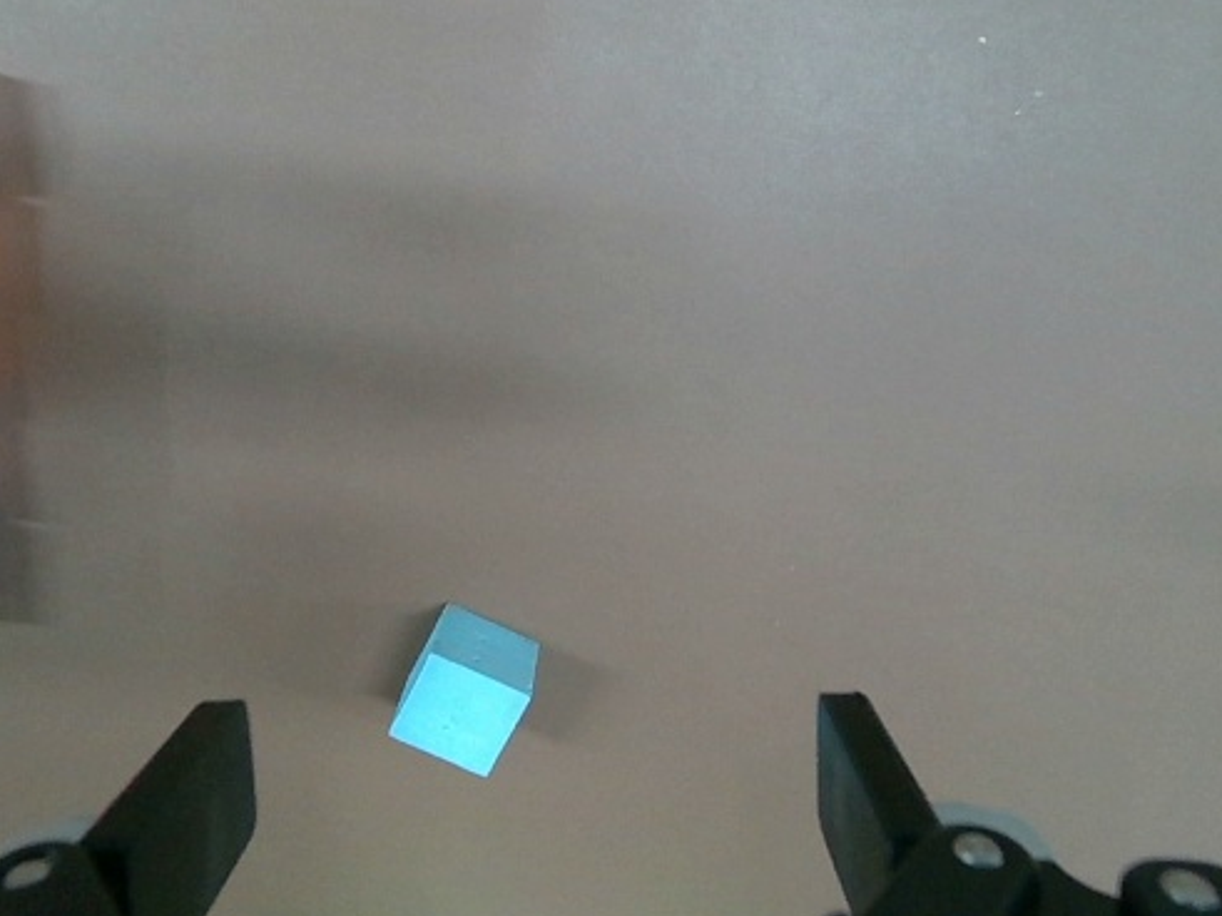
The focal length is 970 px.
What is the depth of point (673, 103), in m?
0.51
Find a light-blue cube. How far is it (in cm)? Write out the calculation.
Location: (461, 690)
Endpoints: (440, 757), (499, 623)
Size in pixels = sqrt((499 - 440)^2 + (757 - 623)^2) = 146 px
True size ≈ 8.0 cm
Depth = focal length * true size / size in pixels = 970 * 8.0 / 146 = 53.2 cm
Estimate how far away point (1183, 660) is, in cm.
57.4
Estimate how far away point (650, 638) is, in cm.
57.8
